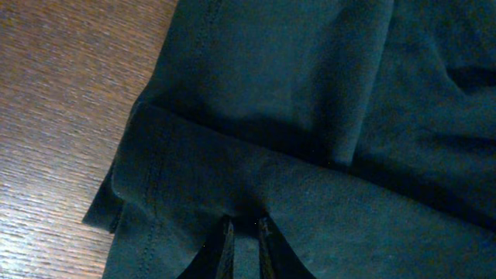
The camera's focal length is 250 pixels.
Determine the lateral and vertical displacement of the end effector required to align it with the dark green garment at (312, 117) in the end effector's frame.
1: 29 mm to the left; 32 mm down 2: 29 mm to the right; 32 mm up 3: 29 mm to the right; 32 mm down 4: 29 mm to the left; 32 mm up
2

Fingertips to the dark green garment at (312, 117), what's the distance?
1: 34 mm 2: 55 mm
2

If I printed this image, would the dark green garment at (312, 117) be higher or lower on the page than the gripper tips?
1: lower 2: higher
2

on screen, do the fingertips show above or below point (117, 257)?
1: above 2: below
1

